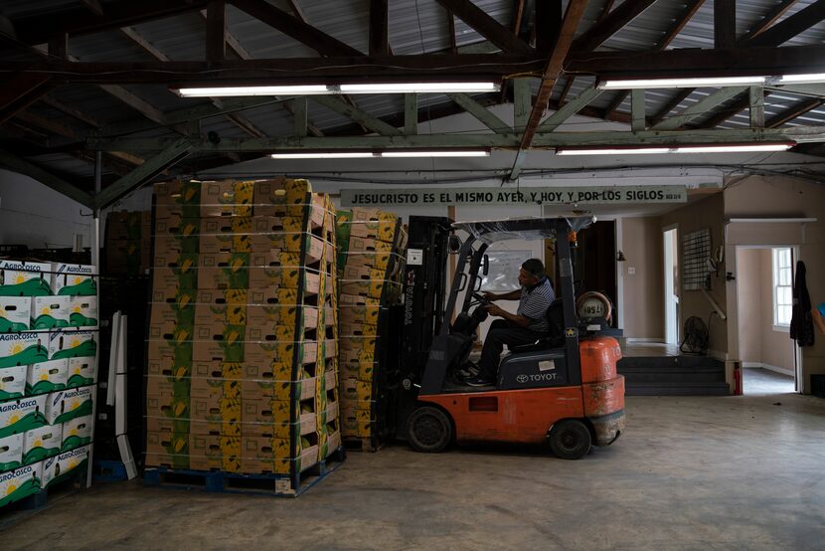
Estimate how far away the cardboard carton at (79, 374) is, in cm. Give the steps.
Opposite edges: (81, 356), (81, 386)
True size ~ 27.4 cm
Apparent size = 386 - 356 = 30 px
Focal length ~ 630 px
Depth = focal length * true size / apparent size = 630 * 27.4 / 30 = 575.4 cm
